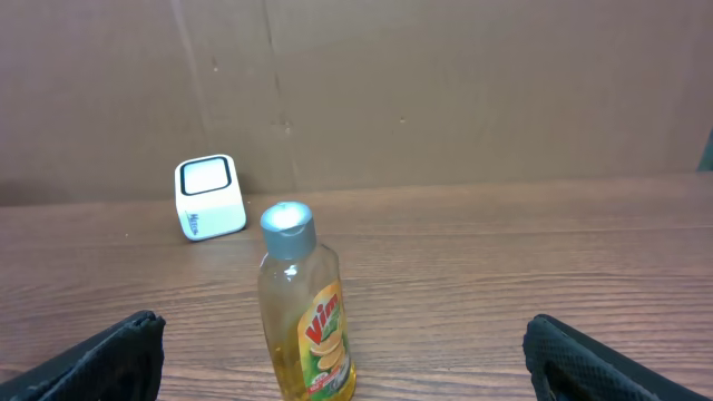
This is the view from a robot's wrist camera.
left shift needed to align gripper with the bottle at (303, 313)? yes
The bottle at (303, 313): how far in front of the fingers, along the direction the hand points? 9.9 centimeters
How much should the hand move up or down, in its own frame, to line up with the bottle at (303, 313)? down by 8.4 centimeters
